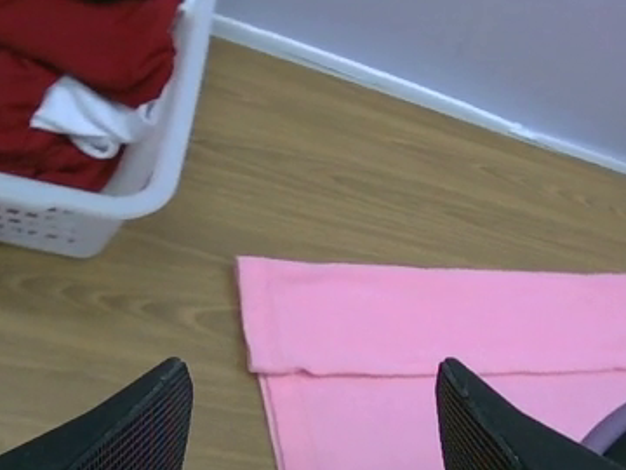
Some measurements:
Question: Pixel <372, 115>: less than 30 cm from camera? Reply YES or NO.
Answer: NO.

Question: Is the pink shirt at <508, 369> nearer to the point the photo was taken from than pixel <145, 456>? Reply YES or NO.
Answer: NO.

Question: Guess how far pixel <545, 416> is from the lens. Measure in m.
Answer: 0.520 m.

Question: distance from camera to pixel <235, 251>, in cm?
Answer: 51.7 cm.

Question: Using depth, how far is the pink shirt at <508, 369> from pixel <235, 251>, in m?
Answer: 0.236 m.

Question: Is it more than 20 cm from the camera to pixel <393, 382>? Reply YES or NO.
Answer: YES.

